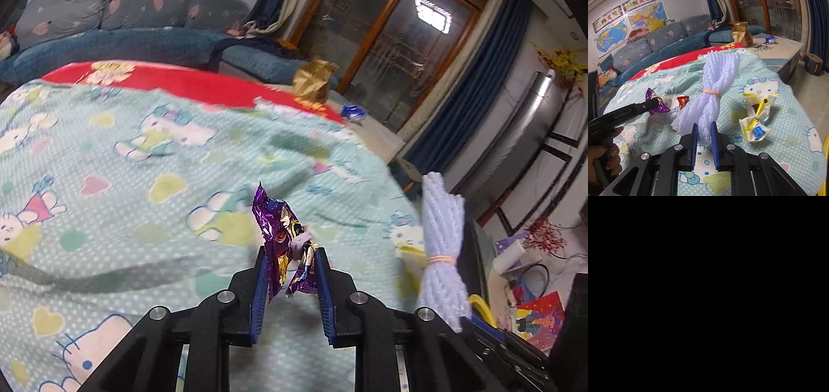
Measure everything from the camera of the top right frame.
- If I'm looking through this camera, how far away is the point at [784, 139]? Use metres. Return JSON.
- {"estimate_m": 0.139}
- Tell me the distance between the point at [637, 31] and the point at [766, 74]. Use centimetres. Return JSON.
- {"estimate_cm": 288.7}
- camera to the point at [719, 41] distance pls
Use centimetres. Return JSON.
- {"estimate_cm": 167.4}
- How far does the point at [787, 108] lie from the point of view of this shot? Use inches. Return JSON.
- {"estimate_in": 7.0}
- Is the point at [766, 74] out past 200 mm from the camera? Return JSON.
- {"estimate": true}
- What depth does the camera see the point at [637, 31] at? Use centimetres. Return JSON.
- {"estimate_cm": 183.2}
